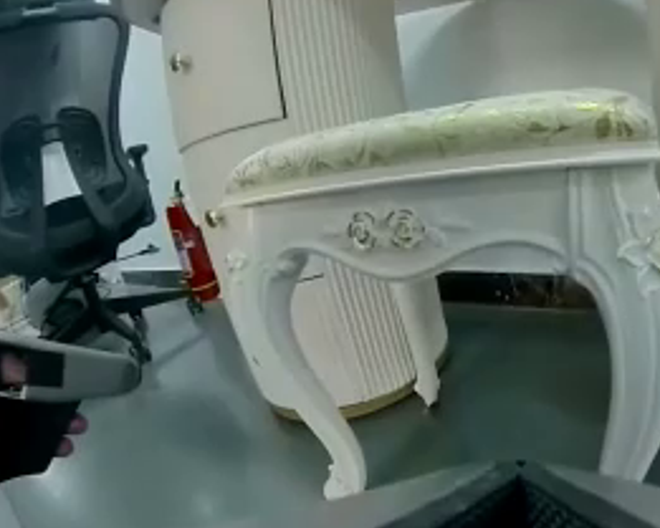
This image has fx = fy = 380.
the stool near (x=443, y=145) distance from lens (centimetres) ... 19.5
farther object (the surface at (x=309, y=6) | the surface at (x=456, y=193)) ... surface at (x=309, y=6)
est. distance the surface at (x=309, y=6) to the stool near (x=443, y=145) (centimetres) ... 42.3
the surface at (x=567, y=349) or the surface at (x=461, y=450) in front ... surface at (x=461, y=450)
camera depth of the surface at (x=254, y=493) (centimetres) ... 57.0
